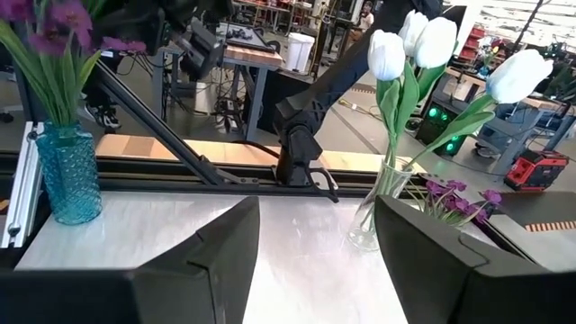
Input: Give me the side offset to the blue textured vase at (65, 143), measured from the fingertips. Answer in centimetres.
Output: 27.0 left
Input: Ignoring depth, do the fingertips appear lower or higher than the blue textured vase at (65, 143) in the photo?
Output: lower
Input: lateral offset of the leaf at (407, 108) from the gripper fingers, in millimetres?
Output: 123 right
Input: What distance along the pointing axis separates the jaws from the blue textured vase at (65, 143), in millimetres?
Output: 225
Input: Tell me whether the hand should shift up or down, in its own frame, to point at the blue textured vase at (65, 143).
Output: down
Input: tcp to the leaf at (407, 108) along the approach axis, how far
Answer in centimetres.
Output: 22.7
